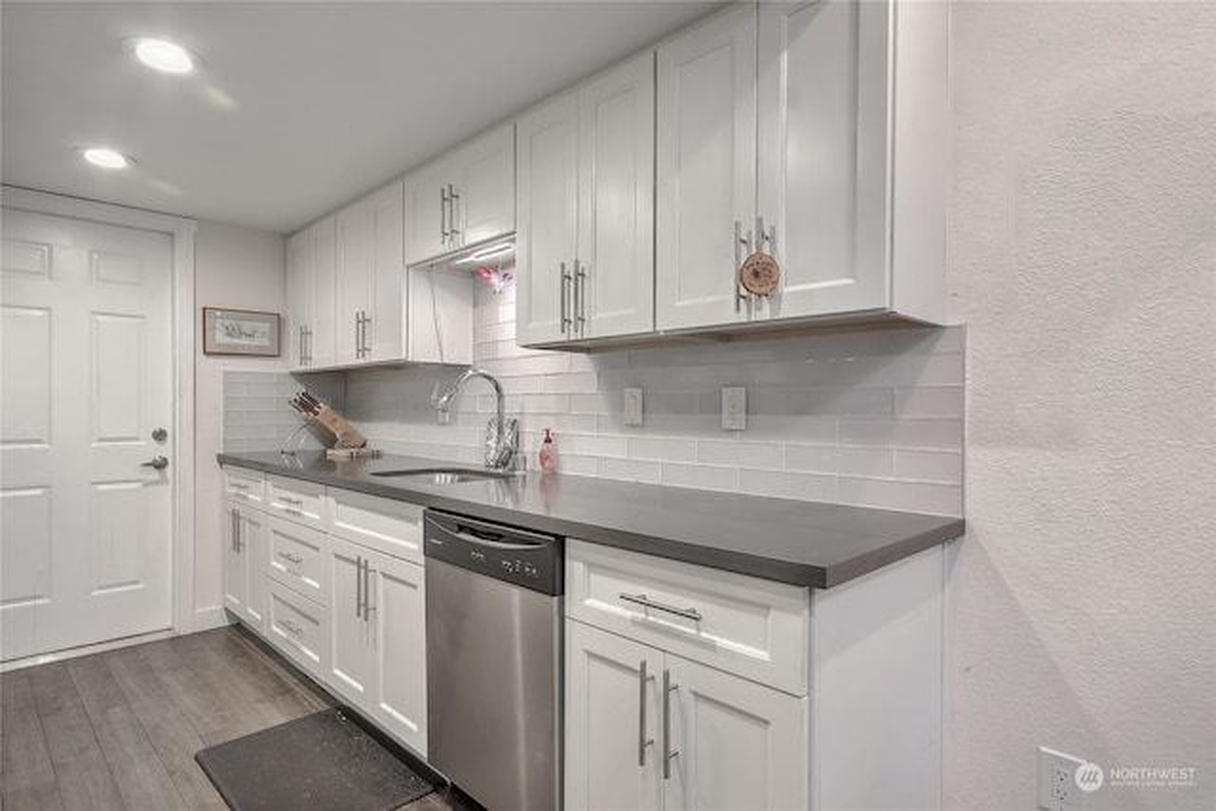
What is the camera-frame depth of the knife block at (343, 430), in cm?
351.0
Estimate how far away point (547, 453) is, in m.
2.468
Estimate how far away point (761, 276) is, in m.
1.491
